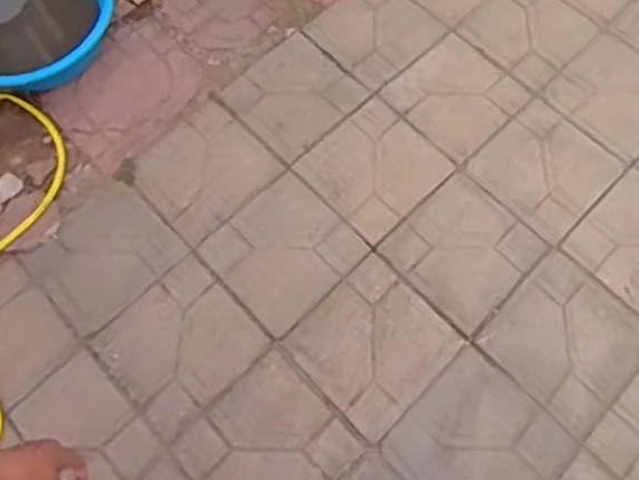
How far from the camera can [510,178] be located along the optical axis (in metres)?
1.389

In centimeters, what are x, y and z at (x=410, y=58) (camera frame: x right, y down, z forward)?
(19.1, -37.9, 149.0)

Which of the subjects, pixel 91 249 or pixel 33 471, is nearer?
pixel 33 471

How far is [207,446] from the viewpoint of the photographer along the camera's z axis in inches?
49.96

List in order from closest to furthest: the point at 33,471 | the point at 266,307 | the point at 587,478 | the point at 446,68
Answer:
the point at 33,471
the point at 587,478
the point at 266,307
the point at 446,68

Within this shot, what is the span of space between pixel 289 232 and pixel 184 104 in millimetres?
355

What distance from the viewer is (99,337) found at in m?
1.341

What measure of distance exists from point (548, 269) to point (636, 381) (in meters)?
0.229

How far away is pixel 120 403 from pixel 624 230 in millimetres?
926

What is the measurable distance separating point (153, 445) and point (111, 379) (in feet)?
0.427

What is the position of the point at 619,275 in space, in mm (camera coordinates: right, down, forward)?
(537, 60, 1304)

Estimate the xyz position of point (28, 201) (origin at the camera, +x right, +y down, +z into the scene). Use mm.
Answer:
(-538, -81, 1436)

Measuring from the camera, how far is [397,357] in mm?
1289

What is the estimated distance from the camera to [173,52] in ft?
4.972

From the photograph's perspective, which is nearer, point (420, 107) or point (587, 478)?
point (587, 478)

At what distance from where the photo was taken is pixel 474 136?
1.424 metres

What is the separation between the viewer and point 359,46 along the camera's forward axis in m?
1.506

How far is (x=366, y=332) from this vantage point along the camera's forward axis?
130.3 centimetres

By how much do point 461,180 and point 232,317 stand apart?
1.605ft

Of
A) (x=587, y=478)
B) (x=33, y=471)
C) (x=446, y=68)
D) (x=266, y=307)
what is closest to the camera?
(x=33, y=471)

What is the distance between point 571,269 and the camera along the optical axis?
131.7cm

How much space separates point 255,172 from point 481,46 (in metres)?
0.548

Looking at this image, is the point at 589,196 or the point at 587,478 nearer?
the point at 587,478
